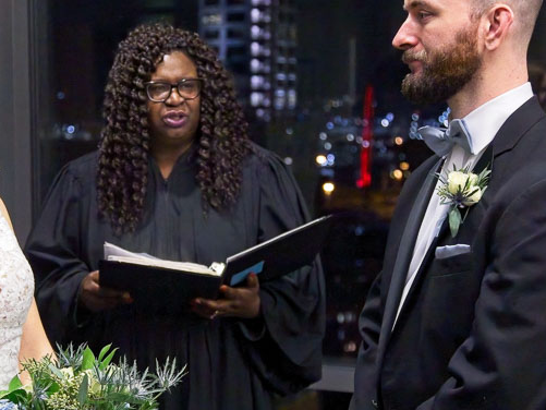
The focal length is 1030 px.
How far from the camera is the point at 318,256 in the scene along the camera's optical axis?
2.96 meters

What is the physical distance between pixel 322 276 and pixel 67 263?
2.44 feet

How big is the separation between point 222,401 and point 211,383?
6 cm

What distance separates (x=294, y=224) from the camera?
294cm

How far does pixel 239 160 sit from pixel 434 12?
1098mm

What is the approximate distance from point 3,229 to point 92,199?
88cm

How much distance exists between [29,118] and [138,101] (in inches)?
42.9

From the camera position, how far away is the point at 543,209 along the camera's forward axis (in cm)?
172

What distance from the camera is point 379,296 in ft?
7.31

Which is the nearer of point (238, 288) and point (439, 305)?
point (439, 305)

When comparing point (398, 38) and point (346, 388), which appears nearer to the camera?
point (398, 38)

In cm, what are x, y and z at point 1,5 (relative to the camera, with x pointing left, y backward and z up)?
(101, -380, 75)

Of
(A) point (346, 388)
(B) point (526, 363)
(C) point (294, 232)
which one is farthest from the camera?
(A) point (346, 388)

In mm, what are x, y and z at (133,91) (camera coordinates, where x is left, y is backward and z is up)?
(393, -2886, 321)

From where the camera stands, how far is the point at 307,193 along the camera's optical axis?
3.90 meters

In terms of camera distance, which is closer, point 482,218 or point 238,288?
point 482,218

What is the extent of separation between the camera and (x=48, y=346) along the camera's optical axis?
2.21 meters

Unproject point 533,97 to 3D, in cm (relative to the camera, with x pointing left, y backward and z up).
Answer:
(-47, -193, 20)

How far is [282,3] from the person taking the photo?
386 centimetres

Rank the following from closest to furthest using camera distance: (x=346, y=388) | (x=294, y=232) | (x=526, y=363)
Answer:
1. (x=526, y=363)
2. (x=294, y=232)
3. (x=346, y=388)

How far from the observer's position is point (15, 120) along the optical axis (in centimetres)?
382

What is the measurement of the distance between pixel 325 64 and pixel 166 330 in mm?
1441

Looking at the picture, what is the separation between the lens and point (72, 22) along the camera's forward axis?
13.0ft
